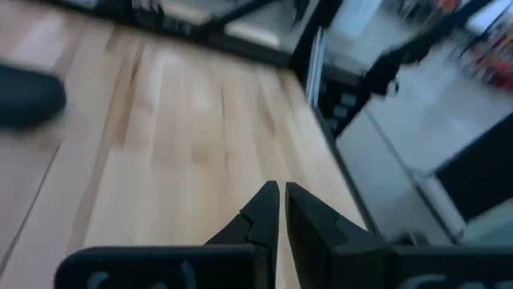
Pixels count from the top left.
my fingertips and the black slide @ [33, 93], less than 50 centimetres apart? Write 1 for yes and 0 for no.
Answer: 1
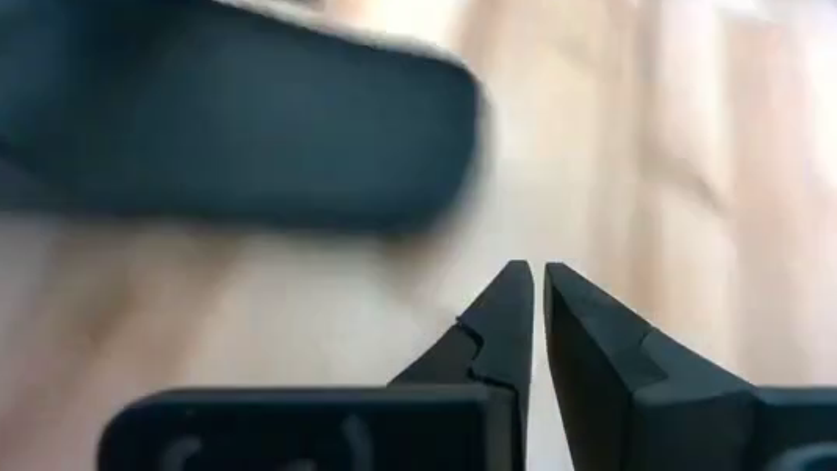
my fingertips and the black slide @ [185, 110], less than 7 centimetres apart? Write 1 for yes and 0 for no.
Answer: 0
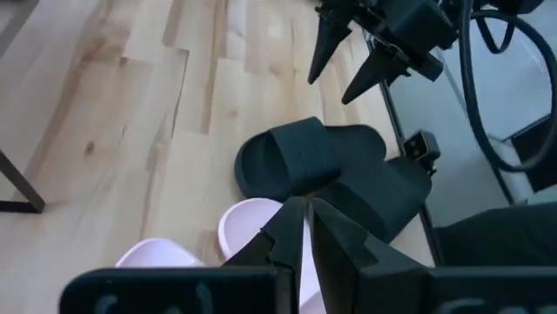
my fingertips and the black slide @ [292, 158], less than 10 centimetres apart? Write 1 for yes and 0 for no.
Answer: 0
